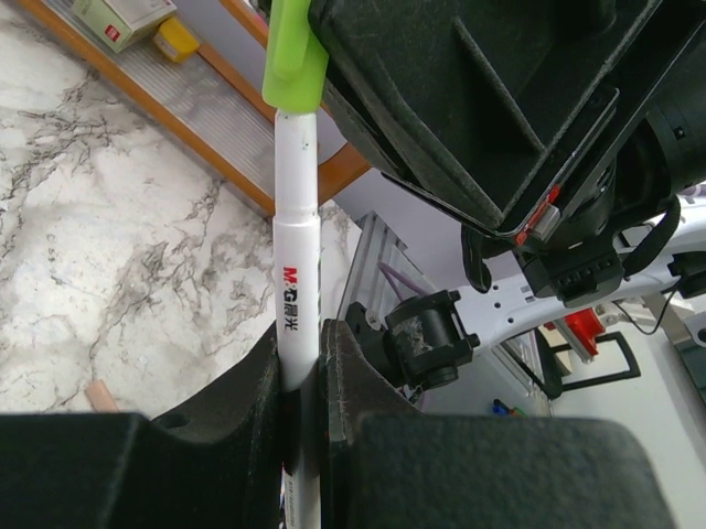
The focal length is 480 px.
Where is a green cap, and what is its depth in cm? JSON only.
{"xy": [296, 60], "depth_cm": 8.2}
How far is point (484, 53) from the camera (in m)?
0.109
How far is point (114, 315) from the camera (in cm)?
36.5
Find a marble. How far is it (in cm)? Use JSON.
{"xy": [64, 248], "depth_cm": 36.0}
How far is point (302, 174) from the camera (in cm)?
9.3
